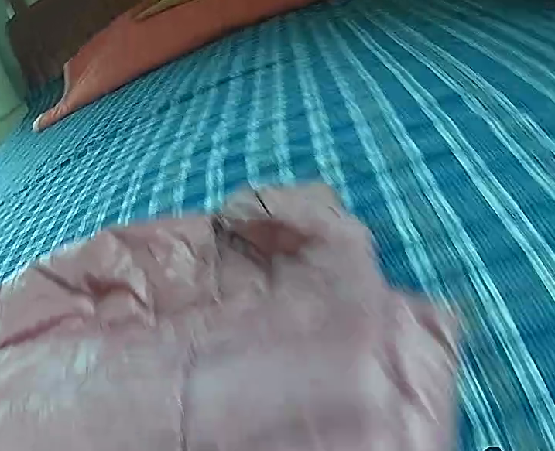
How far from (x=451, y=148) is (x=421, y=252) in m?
0.12

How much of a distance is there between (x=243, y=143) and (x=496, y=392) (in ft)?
1.22

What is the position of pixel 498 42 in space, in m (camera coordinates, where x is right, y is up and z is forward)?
(0.261, 0.245, 0.520)

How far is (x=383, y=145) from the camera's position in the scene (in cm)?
38.6

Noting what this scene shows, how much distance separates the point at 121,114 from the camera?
2.784ft

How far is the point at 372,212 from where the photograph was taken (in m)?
0.32

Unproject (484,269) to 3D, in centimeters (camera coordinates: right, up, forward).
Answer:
(11.1, -2.1, 24.0)

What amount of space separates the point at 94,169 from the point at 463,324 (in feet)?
1.90

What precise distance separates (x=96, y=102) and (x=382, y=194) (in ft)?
3.15

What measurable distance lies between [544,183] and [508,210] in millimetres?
40

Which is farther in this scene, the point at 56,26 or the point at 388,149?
the point at 56,26

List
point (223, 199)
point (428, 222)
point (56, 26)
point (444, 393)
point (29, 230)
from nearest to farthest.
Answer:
1. point (444, 393)
2. point (428, 222)
3. point (223, 199)
4. point (29, 230)
5. point (56, 26)

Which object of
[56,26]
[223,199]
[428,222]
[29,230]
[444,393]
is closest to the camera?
[444,393]

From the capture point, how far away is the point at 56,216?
1.876 feet

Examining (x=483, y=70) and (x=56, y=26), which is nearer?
(x=483, y=70)

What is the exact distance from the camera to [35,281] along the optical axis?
12.45 inches

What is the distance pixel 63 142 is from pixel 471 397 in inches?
36.41

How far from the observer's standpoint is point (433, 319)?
214 mm

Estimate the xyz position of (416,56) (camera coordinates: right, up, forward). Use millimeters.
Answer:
(159, 214, 541)

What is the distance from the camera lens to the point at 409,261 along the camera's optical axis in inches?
10.47

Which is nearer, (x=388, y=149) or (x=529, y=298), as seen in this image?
(x=529, y=298)

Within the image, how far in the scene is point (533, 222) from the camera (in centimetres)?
25.6

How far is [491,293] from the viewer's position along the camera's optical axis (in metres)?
0.23
